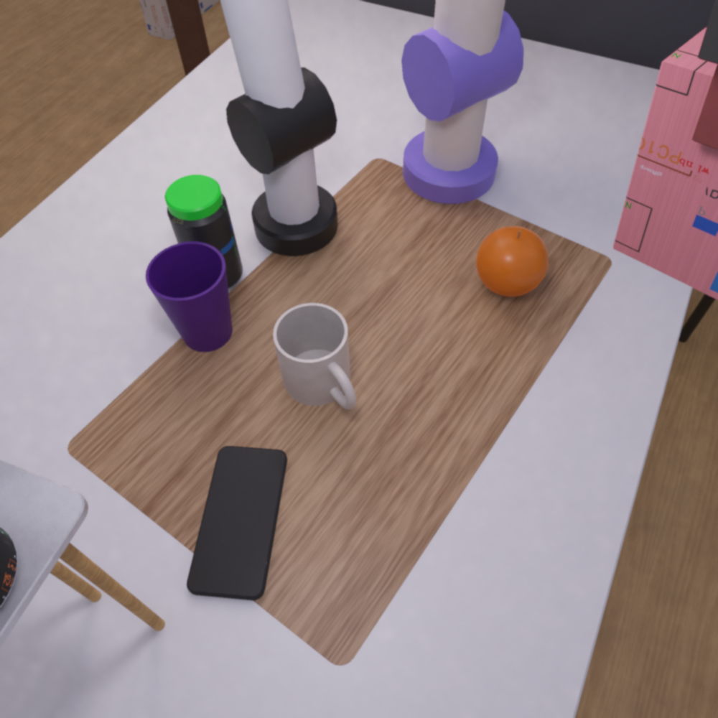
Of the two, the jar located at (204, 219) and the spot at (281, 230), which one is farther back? The spot at (281, 230)
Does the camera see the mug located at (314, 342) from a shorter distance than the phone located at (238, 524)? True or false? False
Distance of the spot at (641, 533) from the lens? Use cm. Roughly 139.3 cm
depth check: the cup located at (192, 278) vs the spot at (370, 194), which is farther The spot at (370, 194)
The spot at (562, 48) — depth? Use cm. Roughly 103.1 cm
